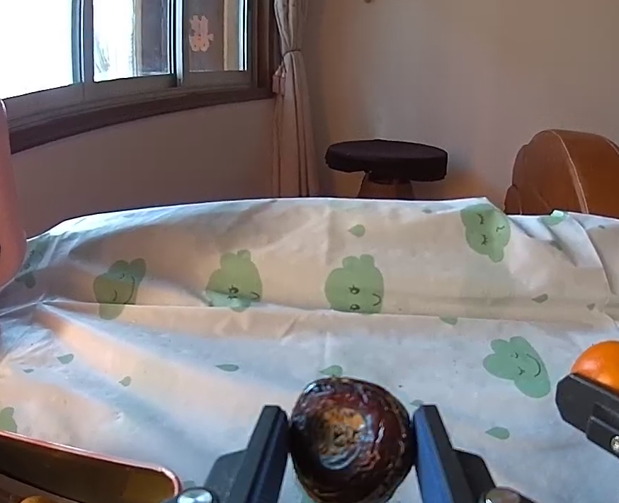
From the lens, the point at (323, 100) is about 246.1 centimeters away.
The distance from the camera to the point at (304, 166) exceeds that to the point at (523, 289) by 201.0 centimeters.
The distance from the camera to the table at pixel (192, 334) is 28.4 centimeters.
The distance from the camera to the point at (514, 171) minus the distance to the point at (42, 455) comes out to 179.0 centimeters.
The estimated depth of the point at (404, 188) from the camera is 204.9 centimeters.
The range from the camera to the point at (342, 402) is 11.4 centimeters.
The Euclidean distance from the point at (323, 100) to the table at pixel (192, 334) measures 238.0 centimeters.
The straight-line distance between the point at (404, 188) and the point at (523, 289) is 179.4 centimeters.
